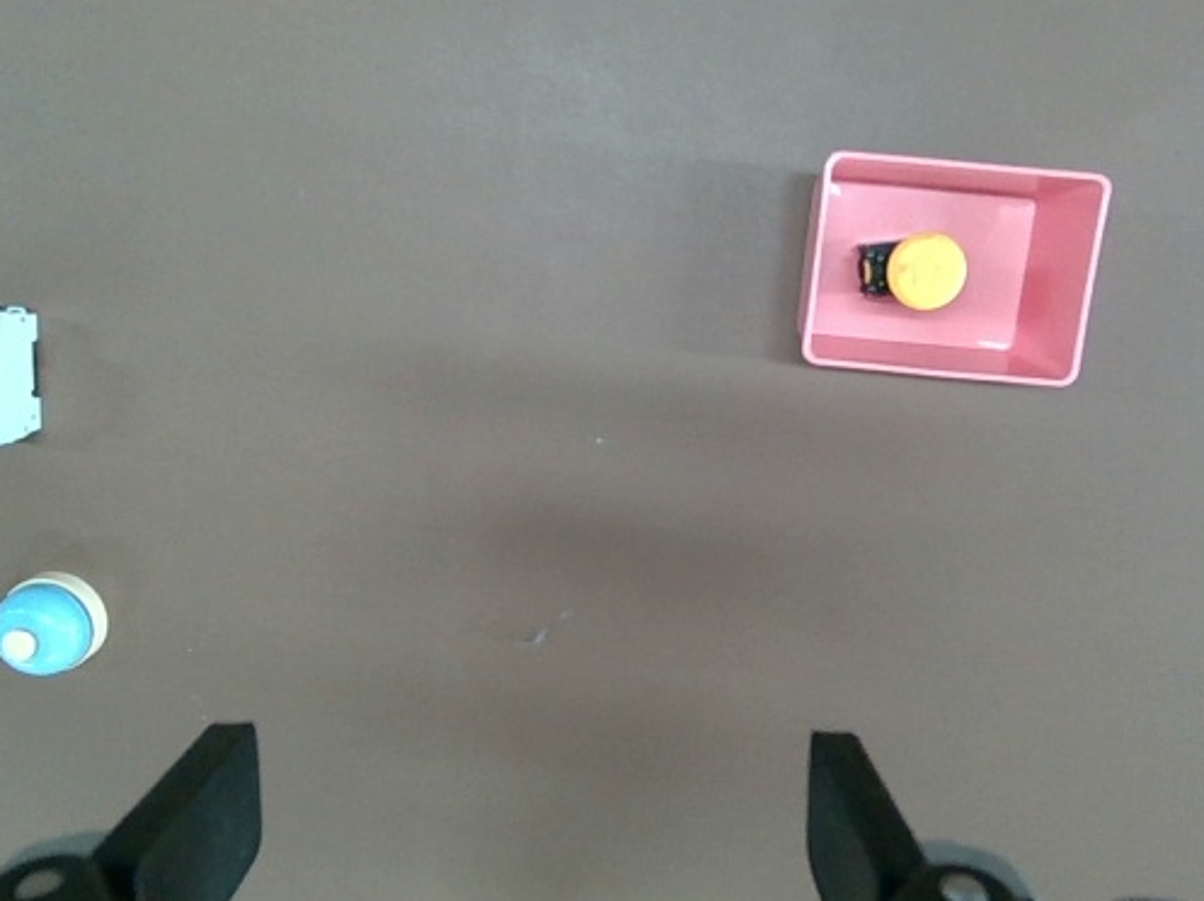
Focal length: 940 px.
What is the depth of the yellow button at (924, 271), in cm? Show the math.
Actual size ~ 3.8 cm
Edges: (887, 271), (965, 271)
Apparent size = 965 - 887 = 78 px
Depth = focal length * actual size / apparent size = 940 * 3.8 / 78 = 45.8 cm
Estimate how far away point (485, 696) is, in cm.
60.7
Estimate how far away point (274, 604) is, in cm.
60.1
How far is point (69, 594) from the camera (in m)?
0.580
